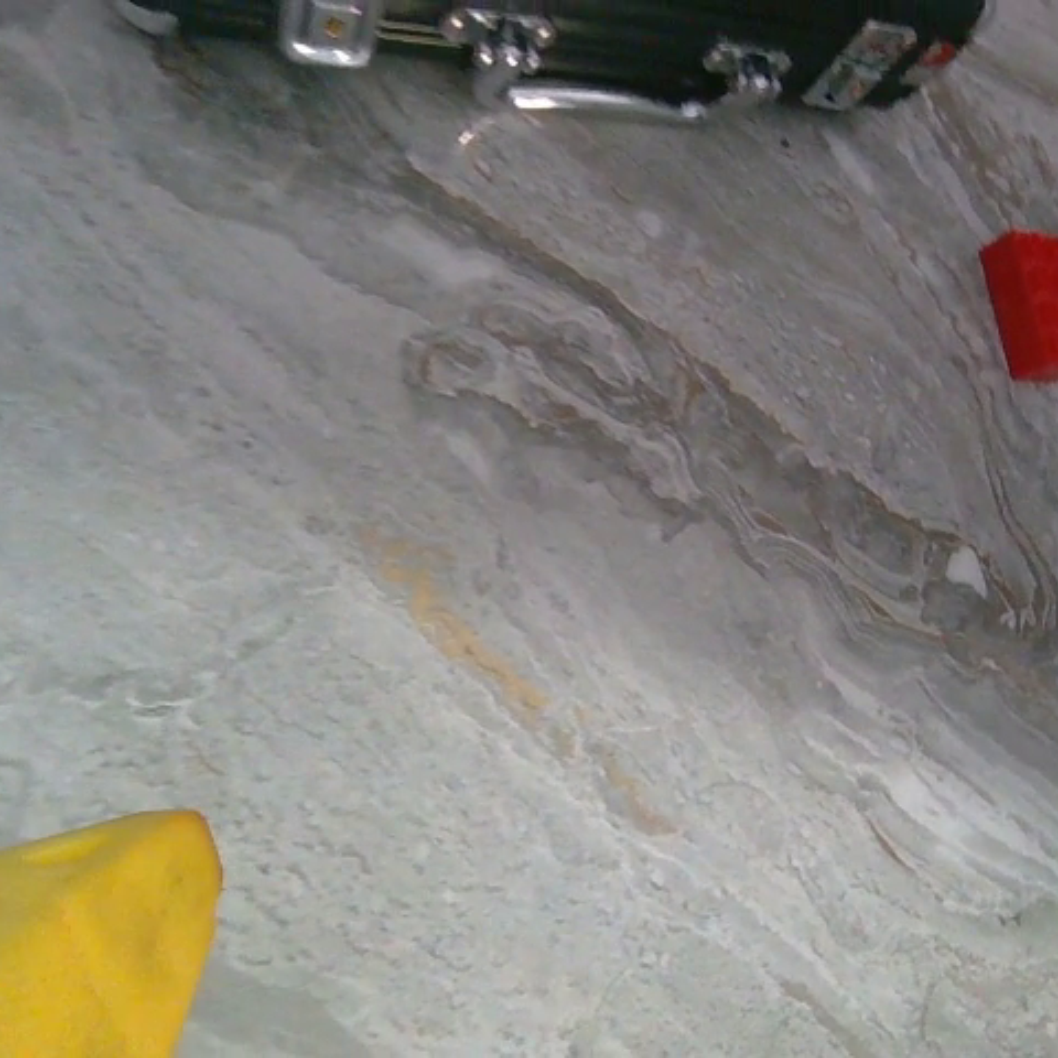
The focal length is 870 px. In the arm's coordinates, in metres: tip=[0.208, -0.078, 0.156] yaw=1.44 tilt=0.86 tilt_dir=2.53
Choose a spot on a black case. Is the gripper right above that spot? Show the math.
Black case: pixel (583, 34)
Spot straight below the gripper: (374, 819)
Error right in the image: about 0.037 m
Error up in the image: about 0.235 m
Image right, in the arm's axes = (cos(yaw), sin(yaw)) = (cos(1.44), sin(1.44)) = (0.130, 0.991)
Image up, in the arm's axes = (-sin(yaw), cos(yaw)) = (-0.991, 0.130)
Move = error right * image right + error up * image up = 0.037 * (0.130, 0.991) + 0.235 * (-0.991, 0.130) = (-0.228, 0.067) m
Goal = tip + move = (0.208, -0.078) + (-0.228, 0.067) = (-0.020, -0.011) m
Distance to move = sqrt((-0.228)^2 + 0.067^2) = 0.238 m
Lined up (within 0.02 m)? 0.238 >= 0.02, so no
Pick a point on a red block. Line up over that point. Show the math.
Red block: pixel (1037, 305)
Spot straight below the gripper: (374, 819)
Error right in the image: about 0.258 m
Error up in the image: about 0.207 m
Image right, in the arm's axes = (cos(yaw), sin(yaw)) = (cos(1.44), sin(1.44)) = (0.130, 0.991)
Image up, in the arm's axes = (-sin(yaw), cos(yaw)) = (-0.991, 0.130)
Move = error right * image right + error up * image up = 0.258 * (0.130, 0.991) + 0.207 * (-0.991, 0.130) = (-0.172, 0.283) m
Goal = tip + move = (0.208, -0.078) + (-0.172, 0.283) = (0.036, 0.205) m
Distance to move = sqrt((-0.172)^2 + 0.283^2) = 0.331 m
Lined up before moving (within 0.02 m)? 0.331 >= 0.02, so no
